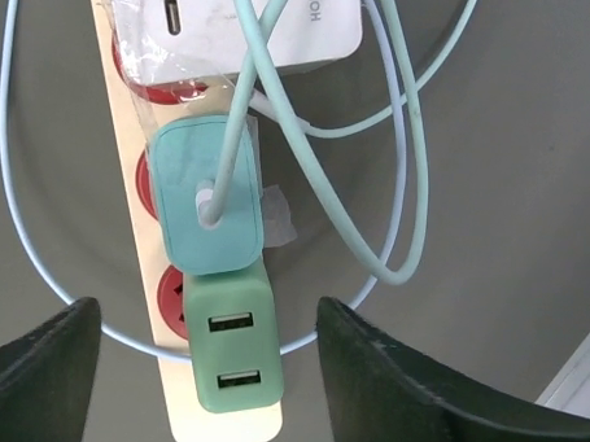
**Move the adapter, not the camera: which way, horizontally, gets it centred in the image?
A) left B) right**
B) right

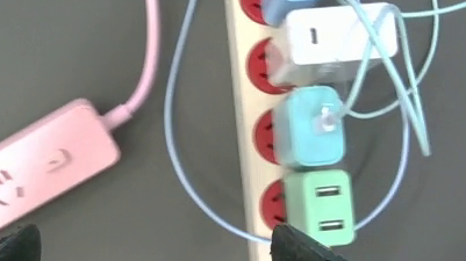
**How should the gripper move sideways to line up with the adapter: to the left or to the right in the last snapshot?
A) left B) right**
B) right

